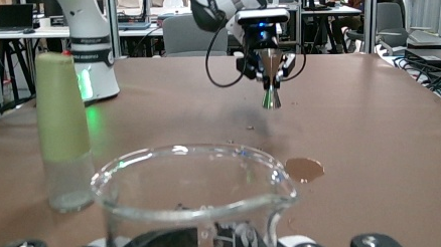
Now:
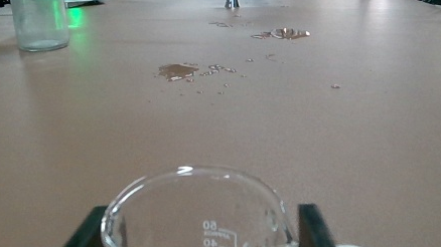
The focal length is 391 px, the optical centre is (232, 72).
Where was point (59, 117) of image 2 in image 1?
out of view
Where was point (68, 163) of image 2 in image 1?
out of view
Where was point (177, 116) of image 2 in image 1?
out of view
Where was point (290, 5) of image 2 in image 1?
[299, 101]
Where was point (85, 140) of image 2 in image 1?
out of view
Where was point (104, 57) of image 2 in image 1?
hidden
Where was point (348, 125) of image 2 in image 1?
out of view
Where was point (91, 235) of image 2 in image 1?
on the gripper
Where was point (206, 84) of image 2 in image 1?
out of view
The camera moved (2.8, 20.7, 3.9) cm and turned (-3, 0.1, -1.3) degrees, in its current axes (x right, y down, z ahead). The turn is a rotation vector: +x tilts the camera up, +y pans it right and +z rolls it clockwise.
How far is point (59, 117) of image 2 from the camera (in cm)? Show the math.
Match in image 1: out of view, so can't triangulate
Depth: about 32.6 cm
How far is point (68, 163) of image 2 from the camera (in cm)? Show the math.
Match in image 1: out of view, so can't triangulate
Depth: about 25.4 cm
